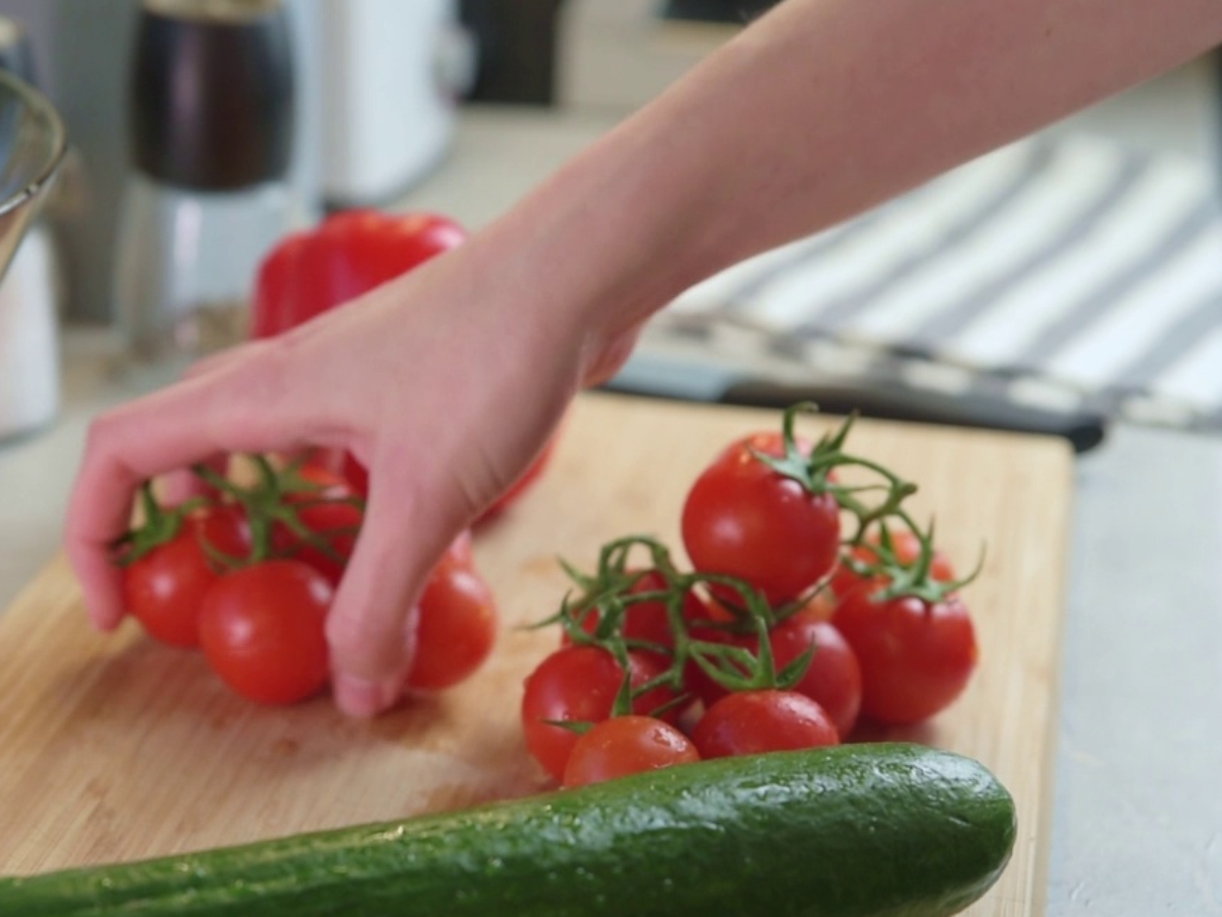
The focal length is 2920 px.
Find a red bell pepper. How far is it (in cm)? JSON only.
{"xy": [347, 278], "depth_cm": 81.4}
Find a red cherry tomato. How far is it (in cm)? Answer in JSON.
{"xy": [817, 679], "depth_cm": 67.0}
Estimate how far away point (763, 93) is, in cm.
63.0
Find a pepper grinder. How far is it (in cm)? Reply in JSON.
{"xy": [203, 171], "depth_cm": 89.1}
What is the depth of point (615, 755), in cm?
63.1
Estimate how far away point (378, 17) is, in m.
1.031
